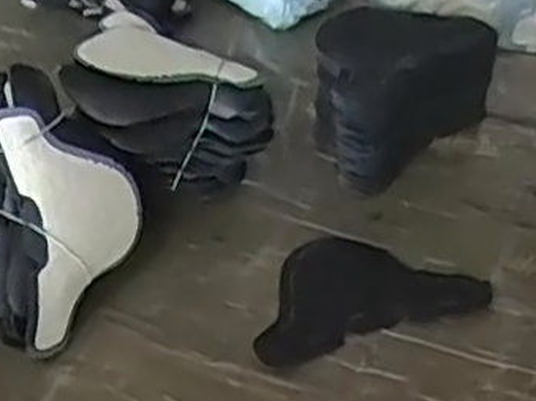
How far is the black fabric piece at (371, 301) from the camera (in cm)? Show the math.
Endpoints: (253, 349), (487, 280)
Real size ≈ 14.5 cm
Size in pixels = √((487 - 253)² + (349 - 280)²) = 244 px
Focal length ≈ 900 px
Depth = focal length · real size / size in pixels = 900 · 14.5 / 244 = 53.5 cm
